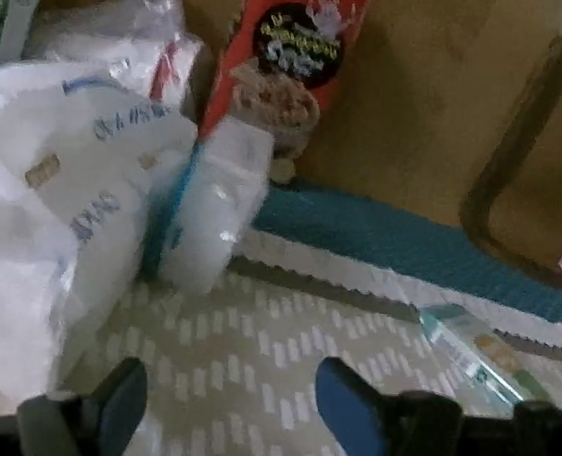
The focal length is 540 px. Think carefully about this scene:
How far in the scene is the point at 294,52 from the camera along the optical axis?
0.38 meters

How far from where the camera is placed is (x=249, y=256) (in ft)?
0.93

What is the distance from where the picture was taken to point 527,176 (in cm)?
55.5

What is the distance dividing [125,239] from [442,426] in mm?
127

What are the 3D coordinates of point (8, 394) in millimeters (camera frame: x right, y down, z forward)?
(-81, 50, 139)

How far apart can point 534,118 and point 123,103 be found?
1.556 feet

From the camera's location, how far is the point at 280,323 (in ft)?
0.78

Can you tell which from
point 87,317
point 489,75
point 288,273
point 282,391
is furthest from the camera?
point 489,75

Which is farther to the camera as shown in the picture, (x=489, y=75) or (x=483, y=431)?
(x=489, y=75)

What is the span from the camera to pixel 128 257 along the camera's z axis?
0.622ft

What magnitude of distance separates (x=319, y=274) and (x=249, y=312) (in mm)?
71

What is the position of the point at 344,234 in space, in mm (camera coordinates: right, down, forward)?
(44, 4, 375)

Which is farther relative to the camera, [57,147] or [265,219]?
[265,219]

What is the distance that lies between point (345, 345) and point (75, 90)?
16.1 cm

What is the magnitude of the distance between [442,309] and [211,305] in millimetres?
138

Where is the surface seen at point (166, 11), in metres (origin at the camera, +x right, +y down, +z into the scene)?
(-0.092, -0.181, 0.414)

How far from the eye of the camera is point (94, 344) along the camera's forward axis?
7.07 inches

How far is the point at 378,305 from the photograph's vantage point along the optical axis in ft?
0.96

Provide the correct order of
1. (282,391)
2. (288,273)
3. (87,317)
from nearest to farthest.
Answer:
(87,317) → (282,391) → (288,273)

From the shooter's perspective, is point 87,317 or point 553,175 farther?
point 553,175

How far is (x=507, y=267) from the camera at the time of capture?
47.2 cm

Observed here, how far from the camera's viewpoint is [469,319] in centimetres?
29.4

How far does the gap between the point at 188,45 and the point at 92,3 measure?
0.12m
